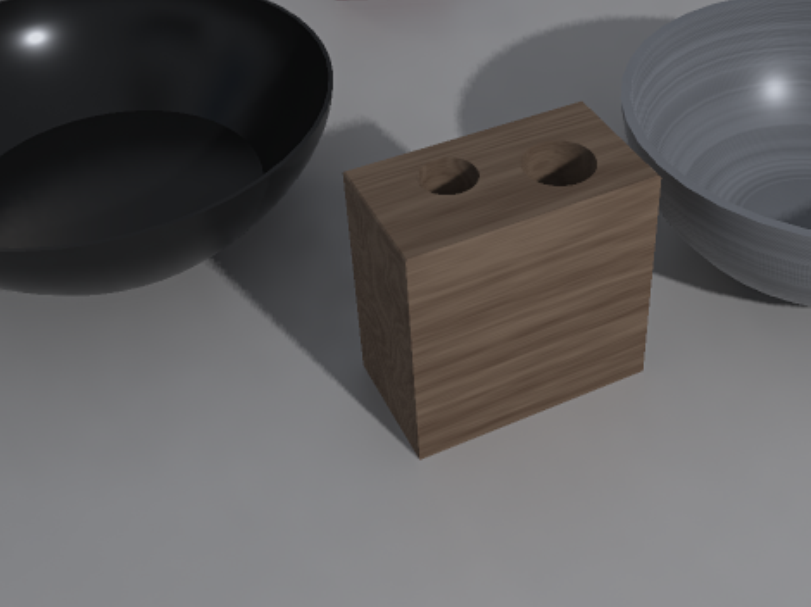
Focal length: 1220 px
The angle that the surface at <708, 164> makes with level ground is 40 deg.
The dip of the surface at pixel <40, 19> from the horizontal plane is 68 deg.
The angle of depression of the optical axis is 43 deg.
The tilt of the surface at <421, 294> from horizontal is 90 deg.
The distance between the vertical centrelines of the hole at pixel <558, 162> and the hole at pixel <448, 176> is 28 mm.
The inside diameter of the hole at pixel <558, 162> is 20 mm.
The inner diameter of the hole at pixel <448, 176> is 16 mm.
